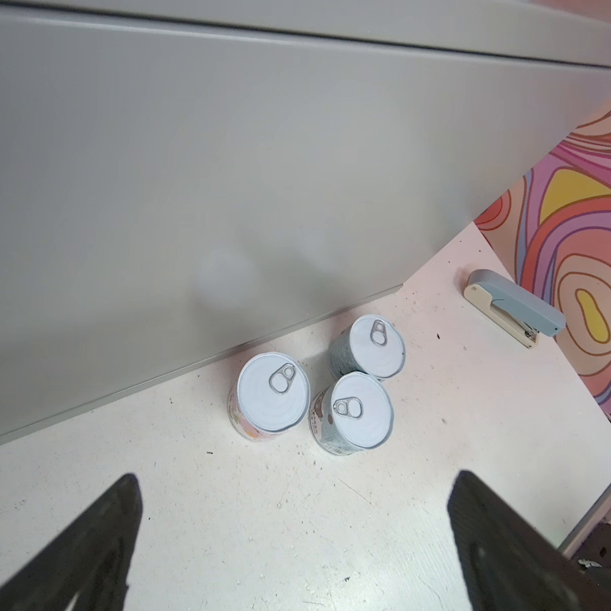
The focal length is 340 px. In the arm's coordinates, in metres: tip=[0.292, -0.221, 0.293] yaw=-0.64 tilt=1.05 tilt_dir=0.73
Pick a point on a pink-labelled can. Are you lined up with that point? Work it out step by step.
Pink-labelled can: pixel (270, 391)
Spot straight below the gripper: (190, 516)
Error right in the image ≈ 0.055 m
Error up in the image ≈ 0.098 m
Image right, in the arm's axes = (cos(yaw), sin(yaw)) = (cos(-0.64), sin(-0.64)) = (0.802, -0.597)
Image up, in the arm's axes = (-sin(yaw), cos(yaw)) = (0.597, 0.802)
Move = error right × image right + error up × image up = 0.055 × (0.802, -0.597) + 0.098 × (0.597, 0.802) = (0.103, 0.046) m
Goal = tip + move = (0.292, -0.221) + (0.103, 0.046) = (0.395, -0.175) m
Distance to move = √(0.103² + 0.046²) = 0.113 m
Lined up (within 0.02 m)? 0.113 ≥ 0.02, so no
